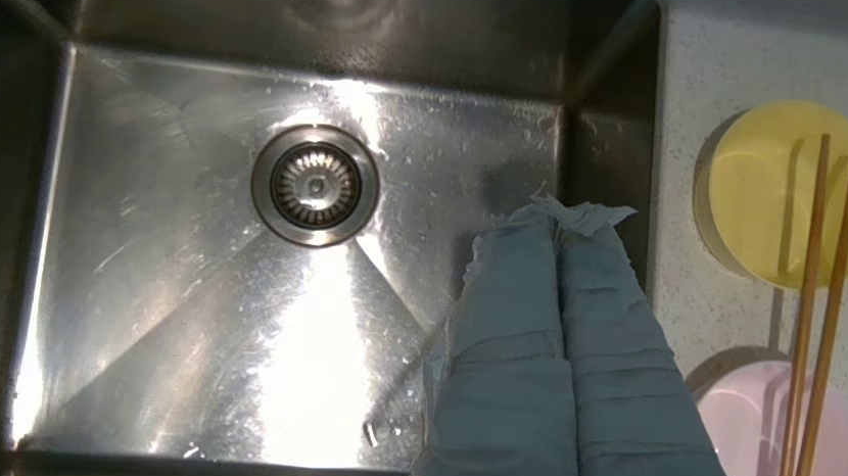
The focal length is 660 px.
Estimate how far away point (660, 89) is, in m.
0.450
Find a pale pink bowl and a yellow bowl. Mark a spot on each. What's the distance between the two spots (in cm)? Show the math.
Pale pink bowl: pixel (744, 401), depth ≈ 42.3 cm
Yellow bowl: pixel (753, 190), depth ≈ 43.6 cm
Gap across the image ≈ 13.8 cm
Depth gap = 43.6 − 42.3 = 1.3 cm
Straight-line distance = √(gap across the image² + depth gap²) = √(13.8² + 1.3²) = 13.9 cm
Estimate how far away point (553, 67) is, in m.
0.584
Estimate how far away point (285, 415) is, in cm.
60.3
